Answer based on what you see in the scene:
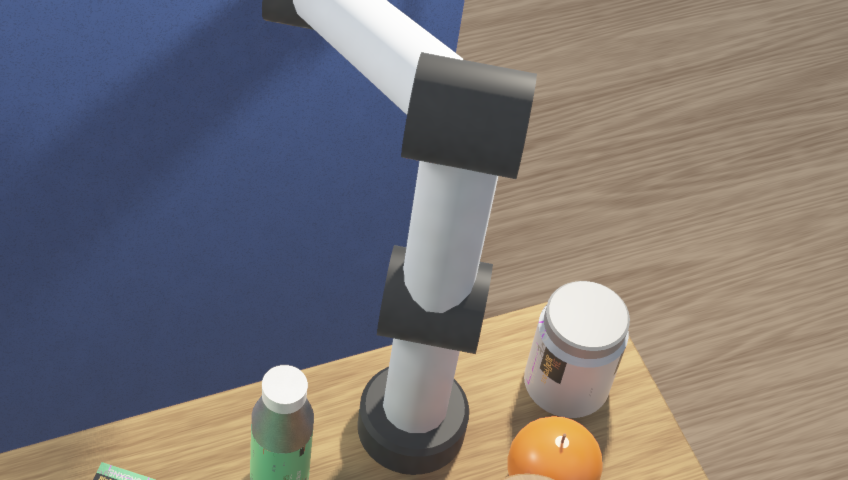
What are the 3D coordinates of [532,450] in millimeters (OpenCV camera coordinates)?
(77, 150, 1127)

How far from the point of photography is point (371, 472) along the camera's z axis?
3.836 feet

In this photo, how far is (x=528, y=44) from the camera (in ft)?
7.56

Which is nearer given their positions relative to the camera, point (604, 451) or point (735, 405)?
point (604, 451)

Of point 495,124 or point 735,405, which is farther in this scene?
point 735,405

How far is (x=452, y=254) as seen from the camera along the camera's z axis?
977 mm

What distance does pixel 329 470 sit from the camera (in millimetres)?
1167

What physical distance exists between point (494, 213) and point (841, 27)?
67.3cm

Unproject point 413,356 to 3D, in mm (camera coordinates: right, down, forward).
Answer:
(-7, 79, 1077)

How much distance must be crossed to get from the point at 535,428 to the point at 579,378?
54mm

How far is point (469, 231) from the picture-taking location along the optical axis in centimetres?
96.2

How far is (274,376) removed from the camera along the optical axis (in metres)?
1.05

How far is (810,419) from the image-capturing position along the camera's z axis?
6.425 ft

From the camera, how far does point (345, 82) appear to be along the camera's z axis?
148.7cm

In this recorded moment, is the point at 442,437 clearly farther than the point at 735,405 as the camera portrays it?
No

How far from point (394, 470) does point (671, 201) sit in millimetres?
1071

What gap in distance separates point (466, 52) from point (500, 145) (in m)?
1.42
